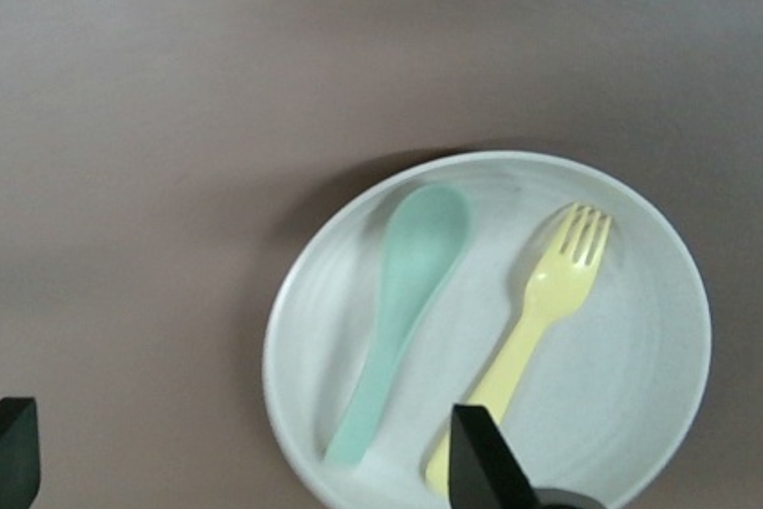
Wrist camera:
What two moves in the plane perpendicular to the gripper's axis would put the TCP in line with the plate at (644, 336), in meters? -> right 0.181 m, down 0.028 m
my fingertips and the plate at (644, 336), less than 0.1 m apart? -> no
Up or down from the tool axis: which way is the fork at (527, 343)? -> down
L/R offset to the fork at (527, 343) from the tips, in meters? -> right 0.123 m
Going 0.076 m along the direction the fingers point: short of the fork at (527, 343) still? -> yes
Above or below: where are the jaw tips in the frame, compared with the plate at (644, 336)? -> below
